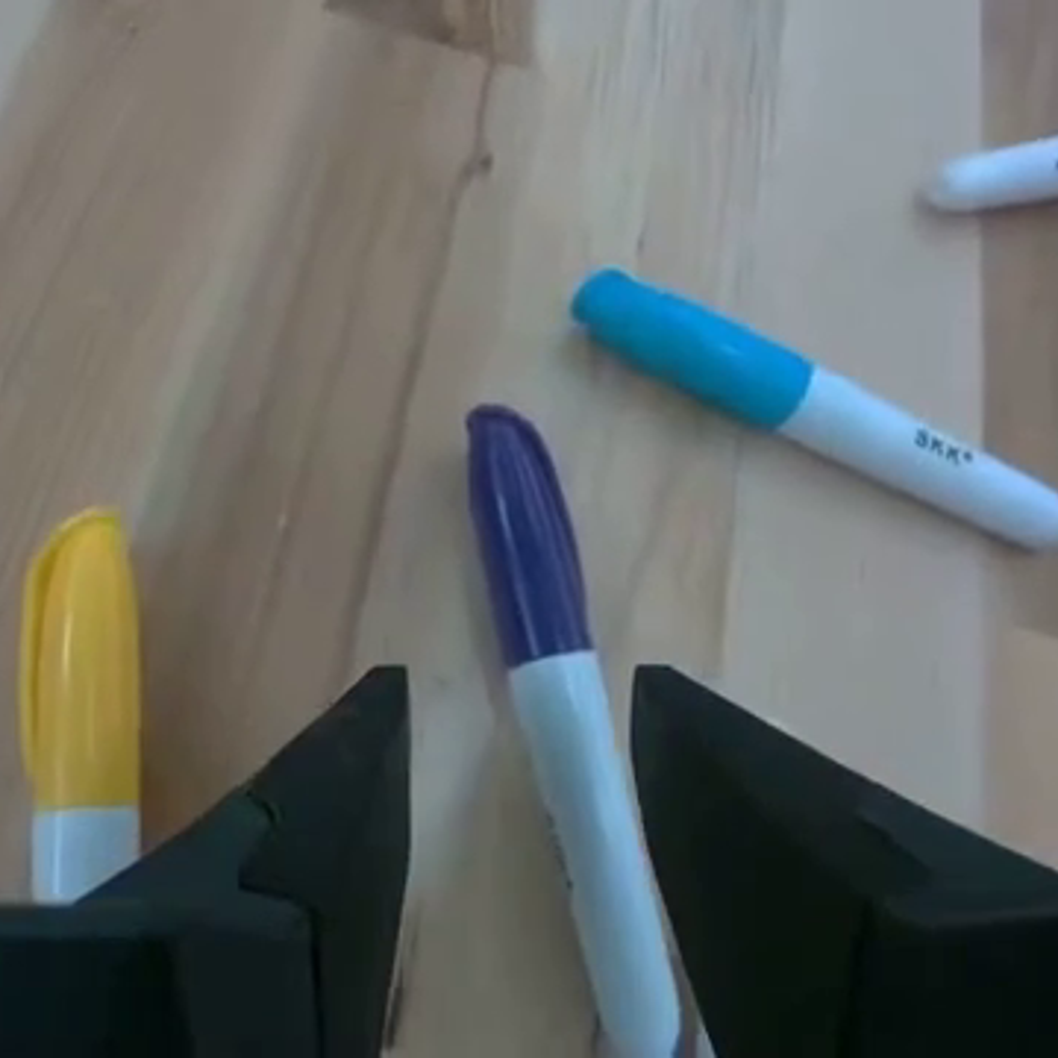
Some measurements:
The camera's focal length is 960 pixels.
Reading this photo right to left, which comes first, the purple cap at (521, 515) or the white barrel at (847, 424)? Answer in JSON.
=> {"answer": "the white barrel"}
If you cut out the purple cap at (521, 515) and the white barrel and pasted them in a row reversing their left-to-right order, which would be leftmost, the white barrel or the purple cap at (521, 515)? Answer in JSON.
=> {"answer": "the white barrel"}
